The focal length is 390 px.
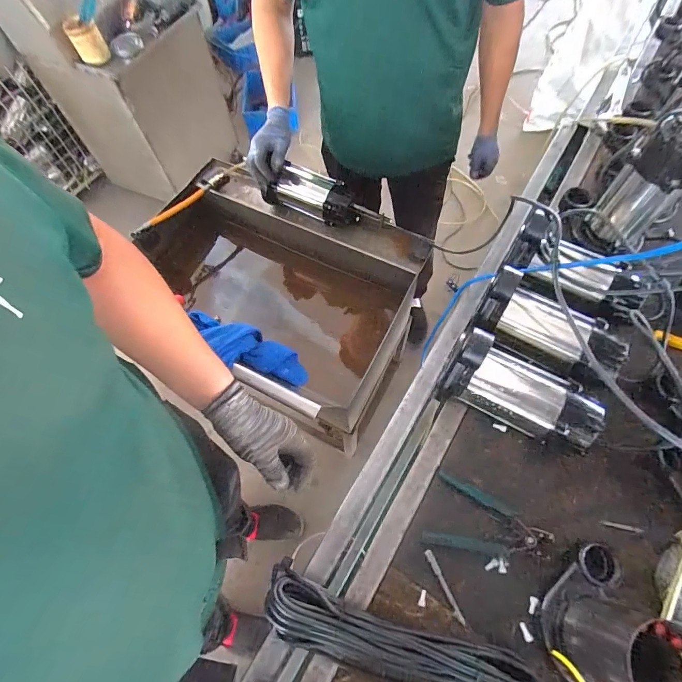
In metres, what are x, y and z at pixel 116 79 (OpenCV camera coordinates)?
(-0.762, -0.885, 1.327)

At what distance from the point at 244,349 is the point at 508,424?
0.448m

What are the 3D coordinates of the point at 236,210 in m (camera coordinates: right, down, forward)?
(-0.297, -0.370, 1.108)

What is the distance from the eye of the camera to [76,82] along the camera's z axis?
140.7 cm

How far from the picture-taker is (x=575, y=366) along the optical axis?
0.635 m

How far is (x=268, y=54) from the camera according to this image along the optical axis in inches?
34.08

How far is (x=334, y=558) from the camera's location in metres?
0.585

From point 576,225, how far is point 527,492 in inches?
19.85

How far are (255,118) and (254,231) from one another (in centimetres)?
148.4

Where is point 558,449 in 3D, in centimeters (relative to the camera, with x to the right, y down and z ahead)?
(34.4, 17.2, 61.9)

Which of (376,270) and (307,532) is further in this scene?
(307,532)

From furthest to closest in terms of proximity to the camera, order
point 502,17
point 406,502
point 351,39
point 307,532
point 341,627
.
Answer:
1. point 307,532
2. point 351,39
3. point 502,17
4. point 406,502
5. point 341,627

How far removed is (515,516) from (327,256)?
75.3 cm

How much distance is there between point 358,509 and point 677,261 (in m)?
0.678

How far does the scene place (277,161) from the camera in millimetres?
906

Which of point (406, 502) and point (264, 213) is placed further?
point (264, 213)

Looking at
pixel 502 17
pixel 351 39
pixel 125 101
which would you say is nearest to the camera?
pixel 502 17

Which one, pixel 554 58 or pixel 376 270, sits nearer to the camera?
pixel 376 270

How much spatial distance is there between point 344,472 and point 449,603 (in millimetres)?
813

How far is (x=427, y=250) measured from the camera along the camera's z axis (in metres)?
0.957

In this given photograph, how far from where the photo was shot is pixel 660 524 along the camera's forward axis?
57.1 centimetres

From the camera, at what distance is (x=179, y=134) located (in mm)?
1658

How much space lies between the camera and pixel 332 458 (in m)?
1.369
